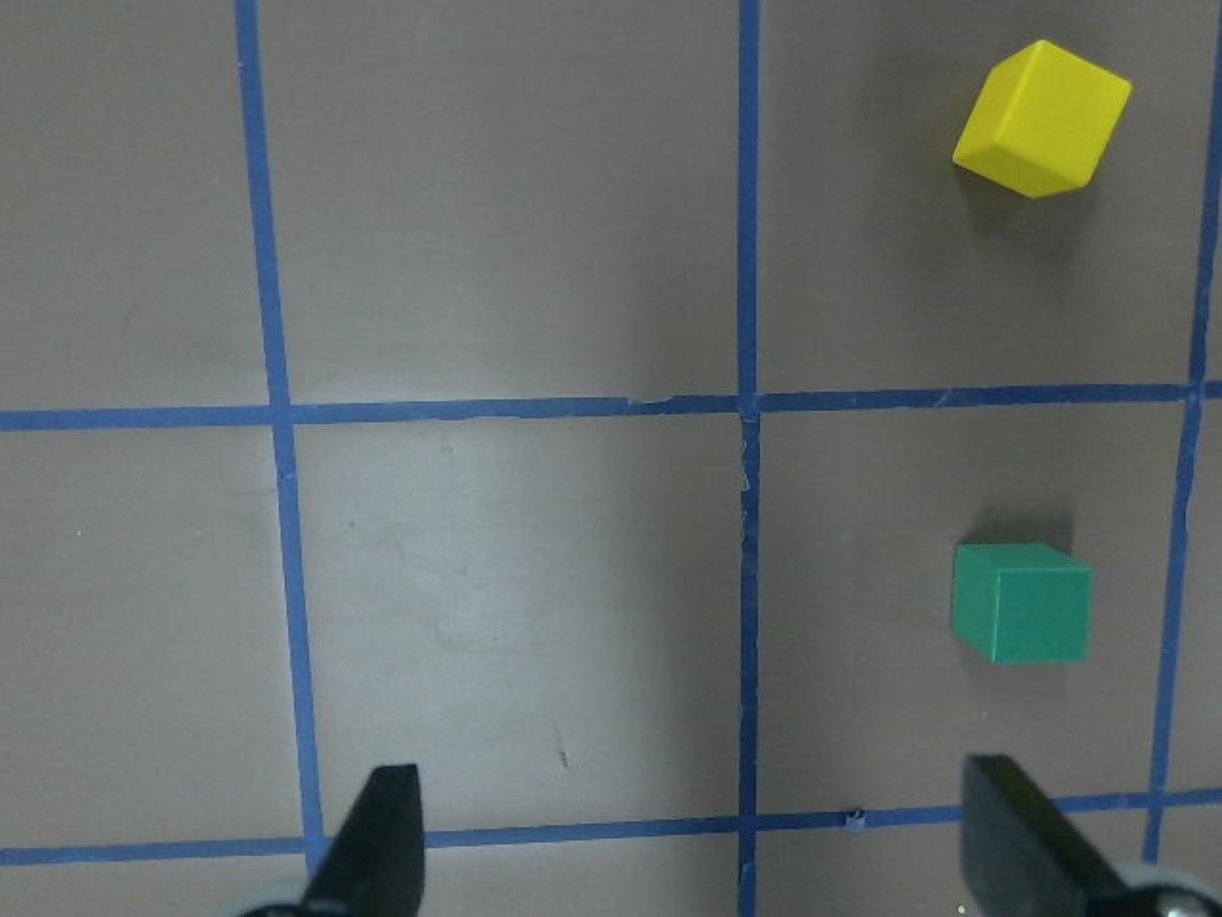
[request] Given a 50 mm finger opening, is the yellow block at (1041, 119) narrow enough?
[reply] No.
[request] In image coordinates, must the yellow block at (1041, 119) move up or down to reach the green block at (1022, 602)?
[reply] down
